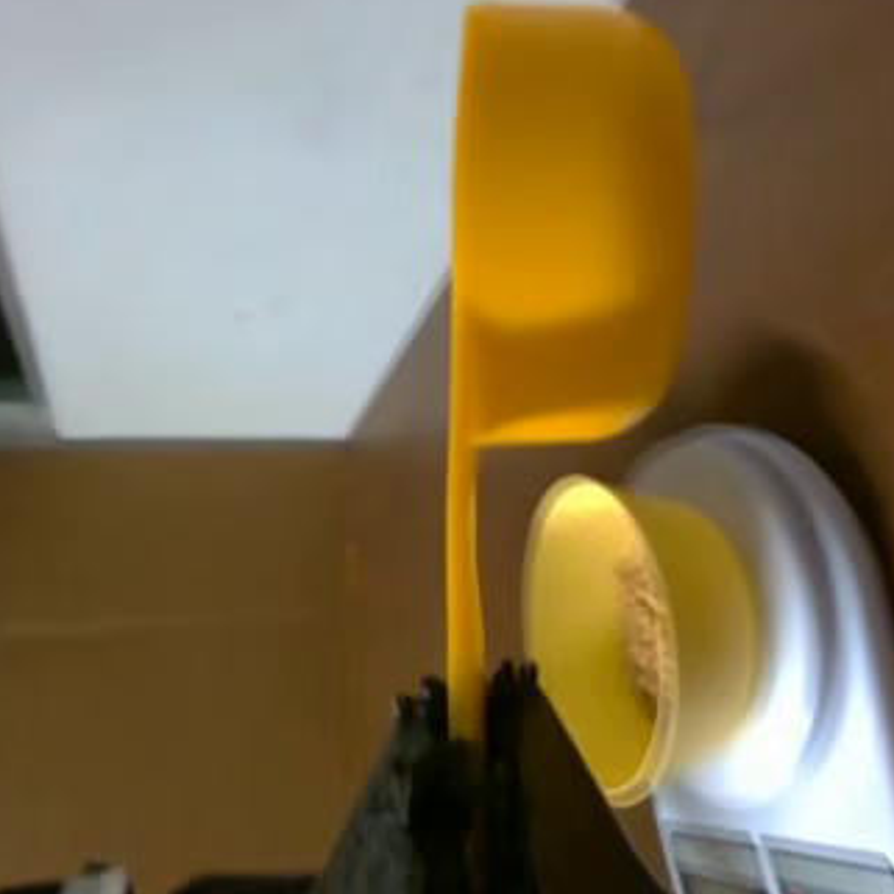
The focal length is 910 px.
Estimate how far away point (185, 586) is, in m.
1.063
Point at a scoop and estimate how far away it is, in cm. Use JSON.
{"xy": [552, 240], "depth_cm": 11.2}
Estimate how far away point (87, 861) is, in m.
0.941
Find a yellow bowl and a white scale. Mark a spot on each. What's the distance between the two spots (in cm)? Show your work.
Yellow bowl: at (583, 680), depth ≈ 39.1 cm
White scale: at (800, 825), depth ≈ 32.2 cm
Gap across the image ≈ 7.6 cm
Depth gap = 39.1 - 32.2 = 6.9 cm
Straight-line distance = √(gap across the image² + depth gap²) = √(7.6² + 6.9²) = 10.3 cm
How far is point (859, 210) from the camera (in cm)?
32.6
